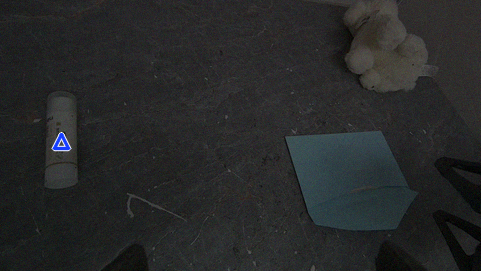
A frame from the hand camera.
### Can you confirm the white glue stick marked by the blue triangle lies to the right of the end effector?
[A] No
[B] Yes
A

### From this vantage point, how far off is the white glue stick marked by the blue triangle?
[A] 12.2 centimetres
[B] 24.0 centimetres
B

